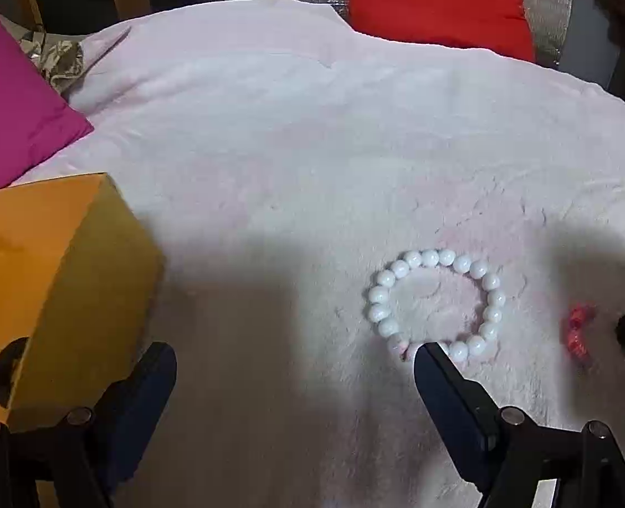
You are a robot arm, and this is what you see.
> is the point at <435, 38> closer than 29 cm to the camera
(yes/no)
no
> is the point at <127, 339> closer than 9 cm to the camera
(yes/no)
no
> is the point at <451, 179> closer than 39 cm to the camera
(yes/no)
yes
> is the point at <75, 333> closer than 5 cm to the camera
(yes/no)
no
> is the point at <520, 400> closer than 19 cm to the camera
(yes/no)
yes
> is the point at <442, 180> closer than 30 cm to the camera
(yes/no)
yes
